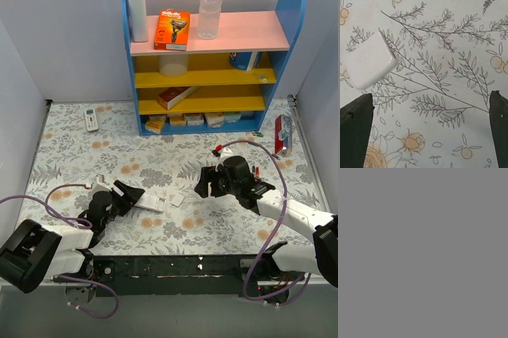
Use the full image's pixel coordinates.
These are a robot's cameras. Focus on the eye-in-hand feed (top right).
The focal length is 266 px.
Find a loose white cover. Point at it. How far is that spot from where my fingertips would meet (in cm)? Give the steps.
Where the fingertips would meet: pixel (430, 100), depth ≈ 14.9 cm
Loose white cover: pixel (371, 61), depth ≈ 23.7 cm
Forward = object depth - fingertip depth = 23.7 - 14.9 = 8.8 cm
Right of the fingertips ≈ -5.4 cm
Down from the fingertips ≈ -2.3 cm
Total distance = sqrt(forward^2 + right^2 + down^2) = sqrt(8.8^2 + (-5.4)^2 + (-2.3)^2) = 10.6 cm
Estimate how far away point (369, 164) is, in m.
0.25
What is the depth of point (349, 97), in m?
0.25
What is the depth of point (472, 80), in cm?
21.0
